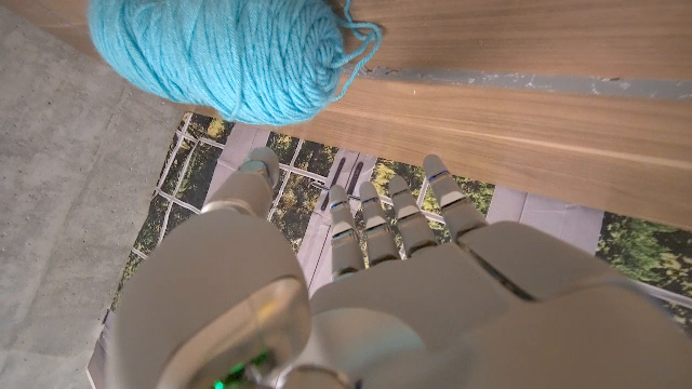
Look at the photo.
### Estimate the camera's range to the spot at (104, 158). Tell me briefly.
From where the picture was taken, the spot at (104, 158) is about 75.1 cm away.

### The spot at (311, 170): less than 100 cm from camera?
yes

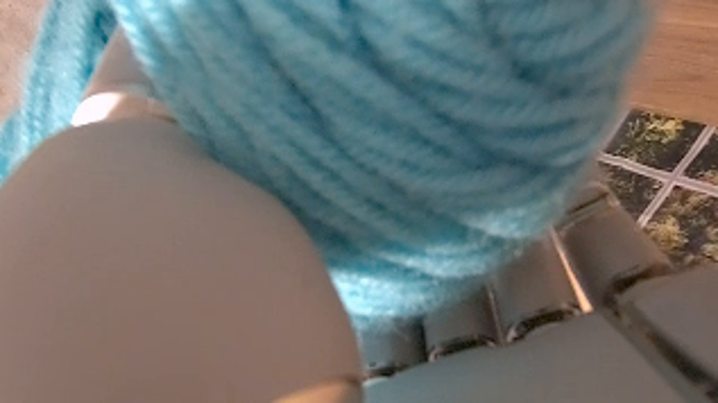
### Estimate the camera's range to the spot at (628, 200). Tell me briefly.
From where the picture was taken, the spot at (628, 200) is about 66.0 cm away.

### The spot at (633, 170): less than 150 cm from camera?
yes

